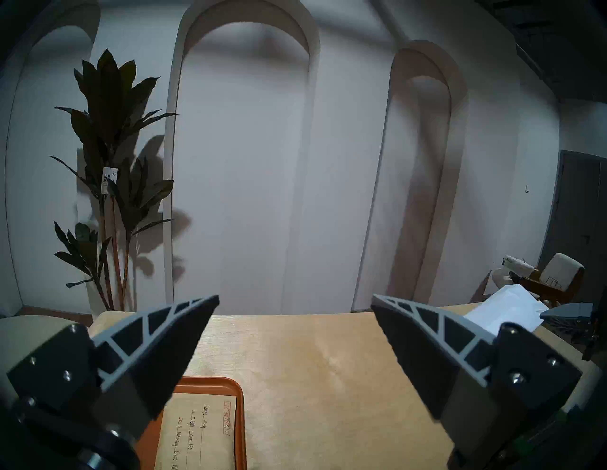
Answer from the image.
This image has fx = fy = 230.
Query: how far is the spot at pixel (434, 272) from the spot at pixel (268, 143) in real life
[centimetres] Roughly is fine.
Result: About 173 centimetres, straight-line.
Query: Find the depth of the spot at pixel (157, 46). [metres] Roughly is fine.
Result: Close to 0.98 metres.
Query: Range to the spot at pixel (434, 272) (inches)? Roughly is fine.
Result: Roughly 76 inches from the viewpoint.
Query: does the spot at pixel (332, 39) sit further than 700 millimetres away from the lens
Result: yes
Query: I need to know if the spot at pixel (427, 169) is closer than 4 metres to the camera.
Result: yes
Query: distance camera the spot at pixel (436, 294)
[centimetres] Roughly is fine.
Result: 198 centimetres, roughly.
